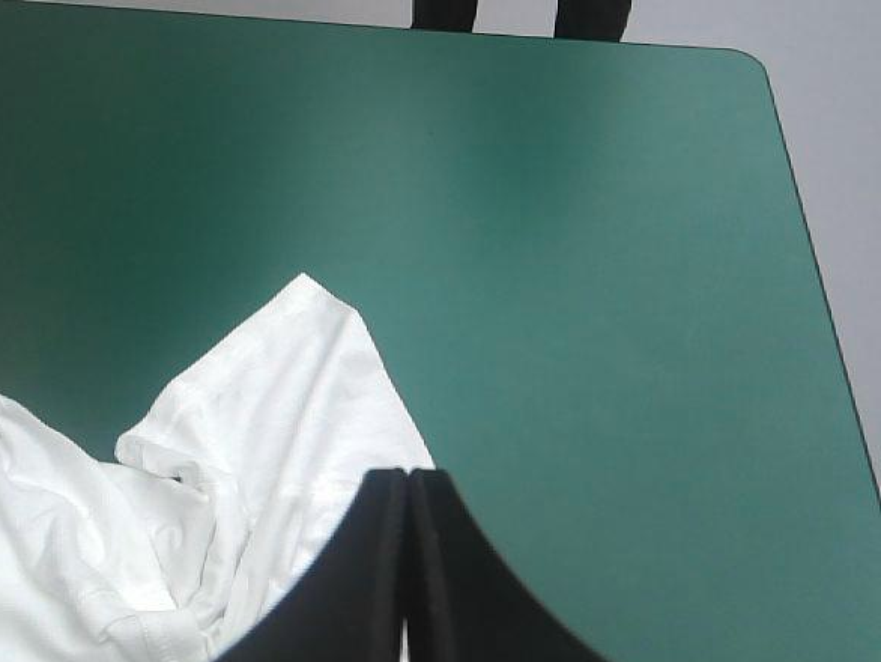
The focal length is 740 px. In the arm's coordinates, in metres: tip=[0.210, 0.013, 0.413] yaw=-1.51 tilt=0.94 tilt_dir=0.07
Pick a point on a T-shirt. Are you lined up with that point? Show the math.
T-shirt: pixel (146, 513)
Going straight down, the gripper lands: below the picture
Offset right in the picture ≈ -0.154 m
Offset up in the picture ≈ 0.112 m
Picture right, in the arm's axes = (cos(yaw), sin(yaw)) = (cos(-1.51), sin(-1.51)) = (0.061, -0.998)
Picture up, in the arm's axes = (-sin(yaw), cos(yaw)) = (0.998, 0.061)
Move = offset right × picture right + offset up × picture up = -0.154 × (0.061, -0.998) + 0.112 × (0.998, 0.061) = (0.102, 0.161) m
Goal = tip + move = (0.210, 0.013) + (0.102, 0.161) = (0.312, 0.174) m
Length of the move = √(0.102² + 0.161²) = 0.191 m
Lined up (within 0.02 m)? 0.191 ≥ 0.02, so no
